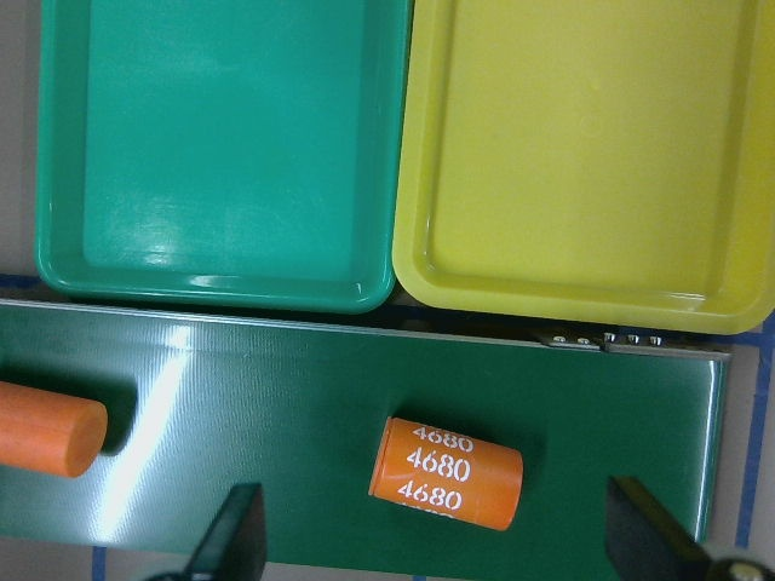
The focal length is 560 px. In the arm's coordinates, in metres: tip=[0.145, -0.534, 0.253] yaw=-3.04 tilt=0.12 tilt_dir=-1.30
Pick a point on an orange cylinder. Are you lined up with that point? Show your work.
Orange cylinder: pixel (437, 471)
Going straight down, the gripper lands at: (417, 386)
Error right in the image ~ 0.010 m
Error up in the image ~ -0.045 m
Image right, in the arm's axes = (cos(yaw), sin(yaw)) = (cos(-3.04), sin(-3.04)) = (-0.995, -0.101)
Image up, in the arm's axes = (-sin(yaw), cos(yaw)) = (0.101, -0.995)
Move = error right * image right + error up * image up = 0.010 * (-0.995, -0.101) + (-0.045) * (0.101, -0.995) = (-0.014, 0.044) m
Target = tip + move = (0.145, -0.534) + (-0.014, 0.044) = (0.131, -0.490) m
Length of the move = sqrt((-0.014)**2 + 0.044**2) = 0.046 m
Lined up (within 0.02 m)? 0.046 >= 0.02, so no
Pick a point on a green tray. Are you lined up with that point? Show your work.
Green tray: pixel (222, 136)
Going straight down, the gripper lands at: (417, 386)
Error right in the image ~ -0.136 m
Error up in the image ~ 0.174 m
Image right, in the arm's axes = (cos(yaw), sin(yaw)) = (cos(-3.04), sin(-3.04)) = (-0.995, -0.101)
Image up, in the arm's axes = (-sin(yaw), cos(yaw)) = (0.101, -0.995)
Move = error right * image right + error up * image up = -0.136 * (-0.995, -0.101) + 0.174 * (0.101, -0.995) = (0.153, -0.159) m
Target = tip + move = (0.145, -0.534) + (0.153, -0.159) = (0.298, -0.693) m
Length of the move = sqrt(0.153**2 + (-0.159)**2) = 0.221 m
Lined up (within 0.02 m)? 0.221 >= 0.02, so no
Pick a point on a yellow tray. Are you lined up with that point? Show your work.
Yellow tray: pixel (587, 178)
Going straight down, the gripper lands at: (417, 386)
Error right in the image ~ 0.126 m
Error up in the image ~ 0.137 m
Image right, in the arm's axes = (cos(yaw), sin(yaw)) = (cos(-3.04), sin(-3.04)) = (-0.995, -0.101)
Image up, in the arm's axes = (-sin(yaw), cos(yaw)) = (0.101, -0.995)
Move = error right * image right + error up * image up = 0.126 * (-0.995, -0.101) + 0.137 * (0.101, -0.995) = (-0.112, -0.149) m
Target = tip + move = (0.145, -0.534) + (-0.112, -0.149) = (0.033, -0.683) m
Length of the move = sqrt((-0.112)**2 + (-0.149)**2) = 0.186 m
Lined up (within 0.02 m)? 0.186 >= 0.02, so no
